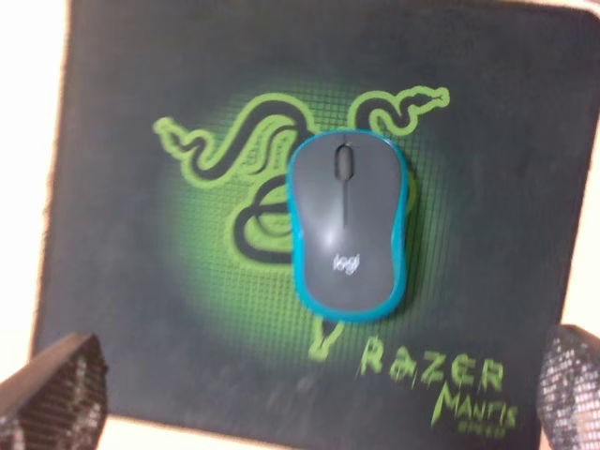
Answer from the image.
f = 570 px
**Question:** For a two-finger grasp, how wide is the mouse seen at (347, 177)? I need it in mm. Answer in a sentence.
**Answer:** That'd be about 54 mm.

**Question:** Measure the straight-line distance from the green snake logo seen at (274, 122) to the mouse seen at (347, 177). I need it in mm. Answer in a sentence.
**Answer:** The distance is about 59 mm.

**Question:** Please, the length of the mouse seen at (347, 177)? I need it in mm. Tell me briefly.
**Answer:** About 93 mm.

